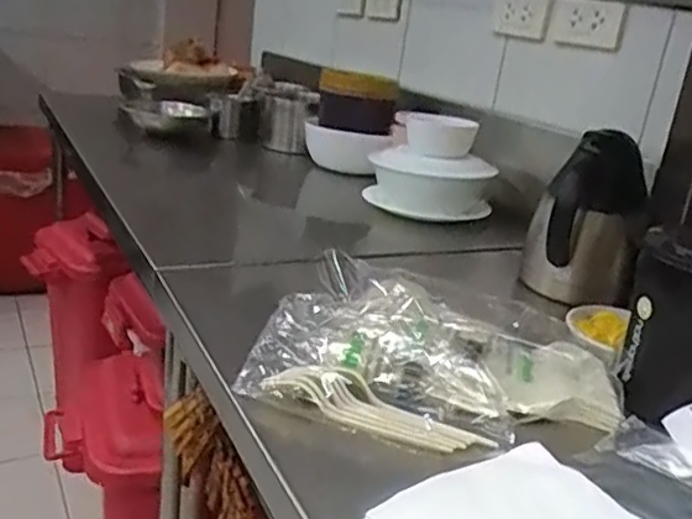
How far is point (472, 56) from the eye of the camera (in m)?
1.109

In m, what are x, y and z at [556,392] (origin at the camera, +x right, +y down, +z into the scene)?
(0.165, 0.104, 0.553)

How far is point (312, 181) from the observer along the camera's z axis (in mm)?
1281

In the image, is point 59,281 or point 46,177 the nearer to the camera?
point 59,281

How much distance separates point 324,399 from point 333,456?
4.3 cm

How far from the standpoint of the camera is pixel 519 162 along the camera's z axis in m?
1.080

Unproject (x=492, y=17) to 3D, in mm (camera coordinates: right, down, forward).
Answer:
(218, -360, 1055)

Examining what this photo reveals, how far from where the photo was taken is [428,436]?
0.484m

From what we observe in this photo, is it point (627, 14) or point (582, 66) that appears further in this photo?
point (582, 66)

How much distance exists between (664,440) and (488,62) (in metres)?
0.744

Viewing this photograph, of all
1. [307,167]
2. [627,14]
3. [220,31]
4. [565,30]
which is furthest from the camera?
[220,31]

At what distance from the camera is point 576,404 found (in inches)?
21.61

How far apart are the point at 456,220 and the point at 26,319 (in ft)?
5.952

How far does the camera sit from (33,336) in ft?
7.075

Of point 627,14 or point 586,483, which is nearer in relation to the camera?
point 586,483

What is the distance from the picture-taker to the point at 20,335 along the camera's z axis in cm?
217.1

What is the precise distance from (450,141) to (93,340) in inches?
36.00

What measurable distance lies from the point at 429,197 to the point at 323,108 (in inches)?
11.87

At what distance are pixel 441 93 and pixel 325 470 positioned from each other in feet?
2.699

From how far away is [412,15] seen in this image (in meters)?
1.310

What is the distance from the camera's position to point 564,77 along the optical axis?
1.059m

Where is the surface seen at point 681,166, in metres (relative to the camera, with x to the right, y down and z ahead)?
(0.371, -0.103, 0.783)

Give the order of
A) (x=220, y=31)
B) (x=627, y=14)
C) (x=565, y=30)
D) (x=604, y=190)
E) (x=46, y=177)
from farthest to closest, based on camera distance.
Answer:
(x=220, y=31)
(x=46, y=177)
(x=565, y=30)
(x=627, y=14)
(x=604, y=190)
